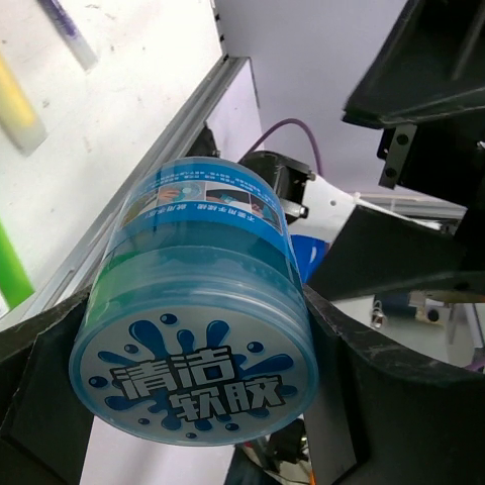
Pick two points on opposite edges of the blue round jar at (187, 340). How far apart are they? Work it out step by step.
True size ~ 8.7 cm
Opposite edges: (156, 170), (207, 445)
Apparent size = sqrt((207 - 156)**2 + (445 - 170)**2) = 280 px
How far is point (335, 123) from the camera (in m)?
0.69
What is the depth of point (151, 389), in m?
0.10
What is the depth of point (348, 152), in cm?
71.8
